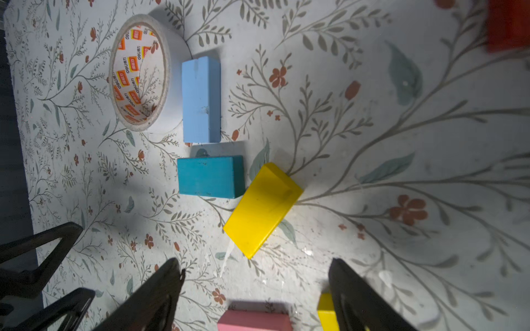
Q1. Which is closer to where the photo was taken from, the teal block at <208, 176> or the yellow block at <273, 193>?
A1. The yellow block.

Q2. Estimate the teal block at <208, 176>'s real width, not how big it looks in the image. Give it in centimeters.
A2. 2.9 cm.

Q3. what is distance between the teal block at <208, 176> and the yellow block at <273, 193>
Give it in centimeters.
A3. 5.6 cm.

